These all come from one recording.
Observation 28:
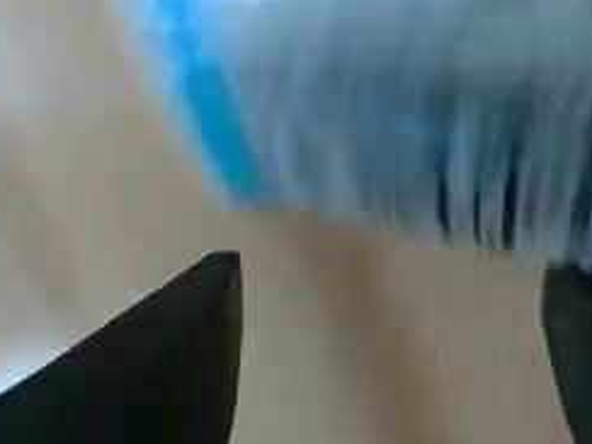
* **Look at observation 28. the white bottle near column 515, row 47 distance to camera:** 74 mm.
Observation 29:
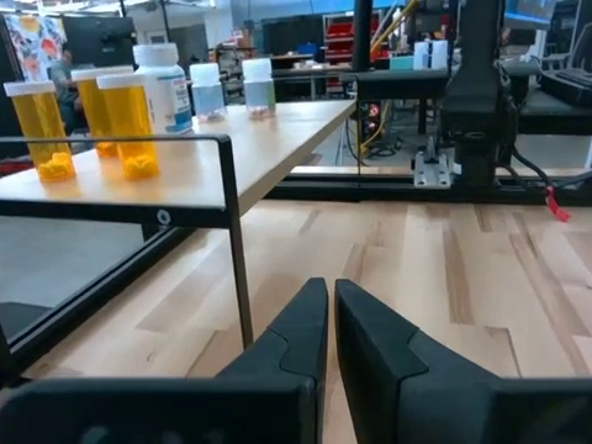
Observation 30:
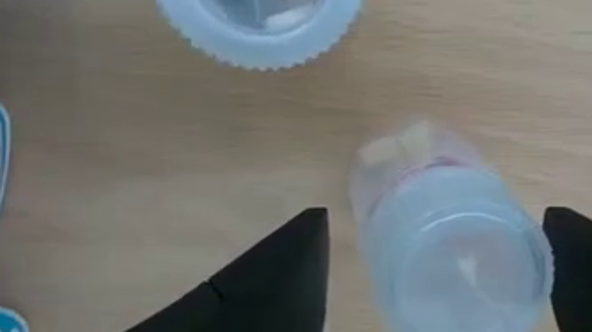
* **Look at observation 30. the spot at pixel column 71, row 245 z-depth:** 164 mm.
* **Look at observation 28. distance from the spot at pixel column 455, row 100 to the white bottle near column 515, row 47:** 8 mm.
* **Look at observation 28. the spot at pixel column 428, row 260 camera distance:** 142 mm.
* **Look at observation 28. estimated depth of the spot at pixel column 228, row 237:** 156 mm.
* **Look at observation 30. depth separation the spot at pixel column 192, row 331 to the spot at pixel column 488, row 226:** 25 mm.
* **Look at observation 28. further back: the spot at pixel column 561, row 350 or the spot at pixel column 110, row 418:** The spot at pixel column 561, row 350.
